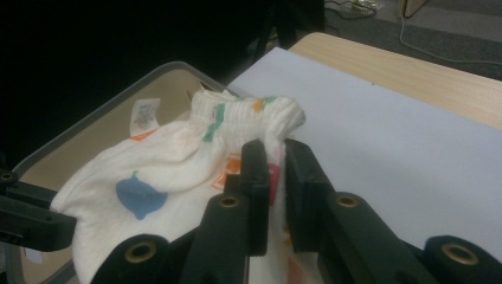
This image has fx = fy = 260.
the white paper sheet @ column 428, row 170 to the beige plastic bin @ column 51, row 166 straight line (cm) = 46.1
